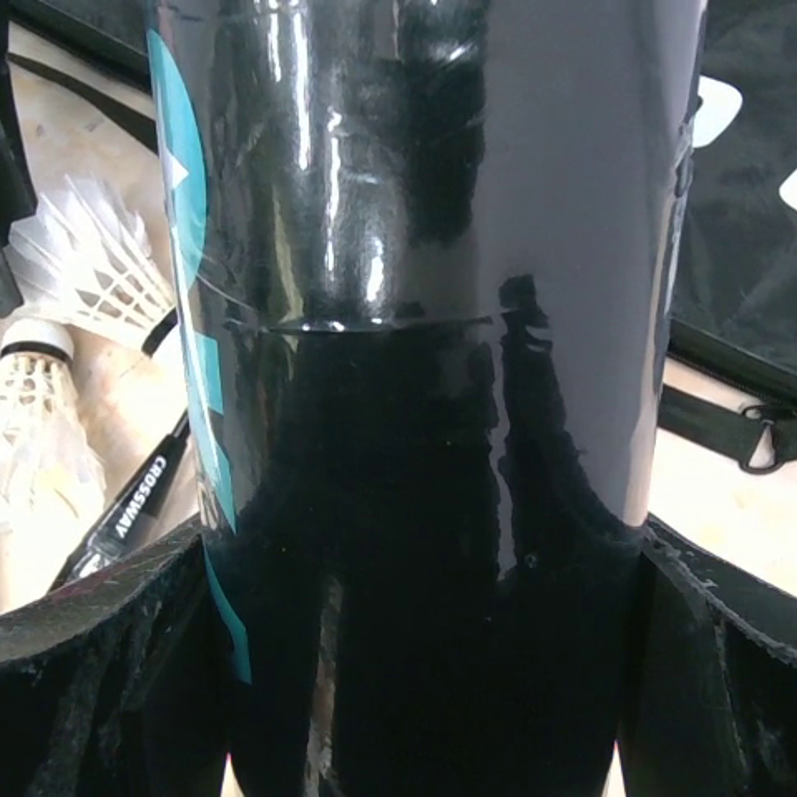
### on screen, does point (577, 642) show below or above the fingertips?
Below.

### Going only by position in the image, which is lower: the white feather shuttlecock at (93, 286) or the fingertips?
The fingertips.

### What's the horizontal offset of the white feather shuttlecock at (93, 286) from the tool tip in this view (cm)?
Left 13.5cm.

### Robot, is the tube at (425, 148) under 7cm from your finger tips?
No.

